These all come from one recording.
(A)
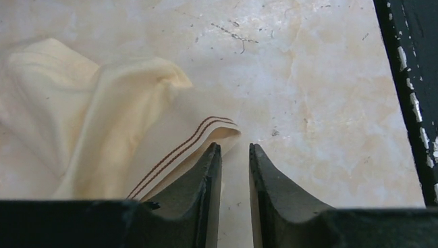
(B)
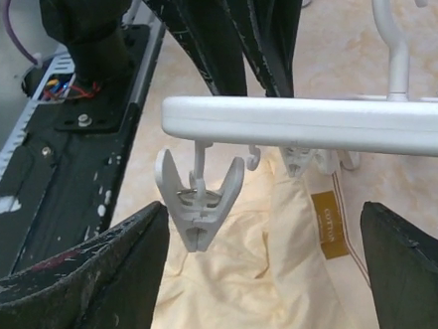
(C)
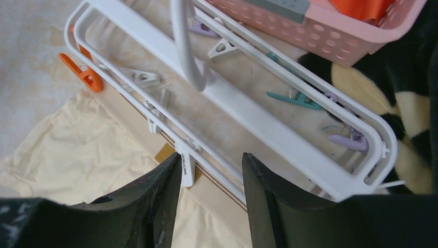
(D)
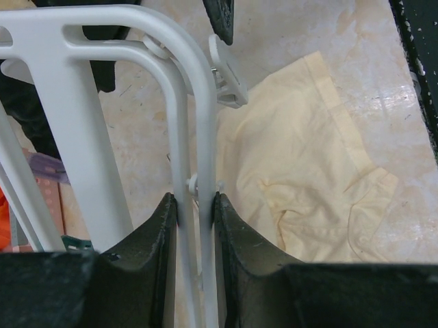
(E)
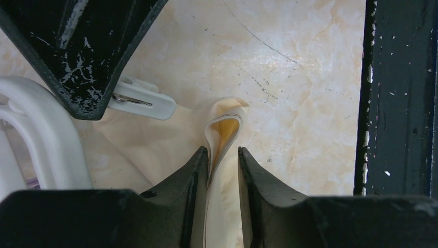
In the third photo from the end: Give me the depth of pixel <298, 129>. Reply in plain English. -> I'd say 9.4 in.
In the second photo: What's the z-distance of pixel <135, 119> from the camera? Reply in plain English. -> The depth is 19.5 in.
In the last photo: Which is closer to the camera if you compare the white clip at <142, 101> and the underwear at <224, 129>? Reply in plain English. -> That would be the white clip.
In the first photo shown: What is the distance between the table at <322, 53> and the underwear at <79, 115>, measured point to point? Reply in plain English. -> 6.1 in or so.
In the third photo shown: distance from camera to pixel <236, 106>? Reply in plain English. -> It's 8.5 in away.
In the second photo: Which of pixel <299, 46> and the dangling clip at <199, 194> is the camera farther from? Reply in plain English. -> Pixel <299, 46>, by depth.
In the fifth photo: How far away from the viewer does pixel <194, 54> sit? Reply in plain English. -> Roughly 8.4 in.
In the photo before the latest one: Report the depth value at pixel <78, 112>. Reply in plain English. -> It's roughly 5.0 in from the lens.
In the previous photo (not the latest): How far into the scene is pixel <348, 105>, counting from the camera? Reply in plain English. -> It's 12.0 in away.
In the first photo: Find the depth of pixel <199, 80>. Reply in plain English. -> 7.3 in.
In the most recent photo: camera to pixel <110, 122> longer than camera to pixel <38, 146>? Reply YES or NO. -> YES
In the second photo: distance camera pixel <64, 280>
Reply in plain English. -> 3.4 in from the camera.
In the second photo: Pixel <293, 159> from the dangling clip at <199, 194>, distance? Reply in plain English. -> I'd say 2.7 in.
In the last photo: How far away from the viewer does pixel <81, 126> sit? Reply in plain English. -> Around 8.2 in.
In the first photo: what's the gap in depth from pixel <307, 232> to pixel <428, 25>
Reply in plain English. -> It's 5.5 in deeper.
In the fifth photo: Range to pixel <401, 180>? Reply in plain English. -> It's roughly 8.5 in from the lens.
